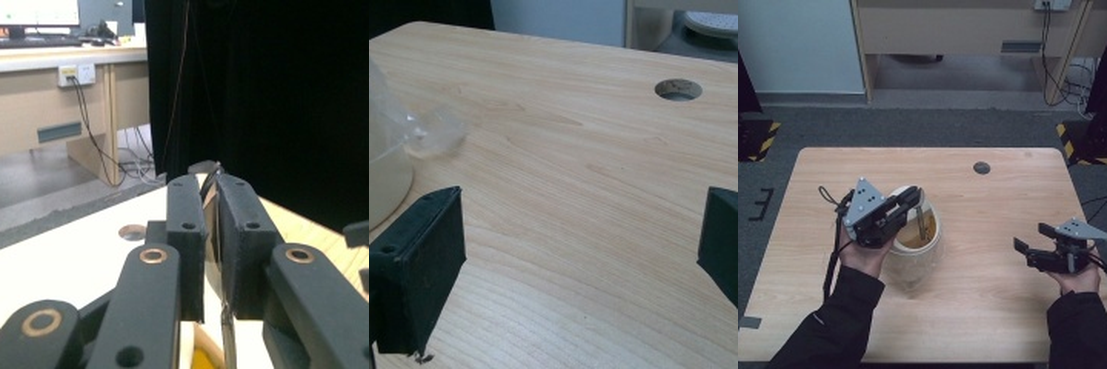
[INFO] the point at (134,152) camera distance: 2.20 meters.
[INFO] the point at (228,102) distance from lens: 1.57 meters.
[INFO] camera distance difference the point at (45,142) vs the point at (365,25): 0.45 meters.
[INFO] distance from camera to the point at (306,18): 1.19 meters.
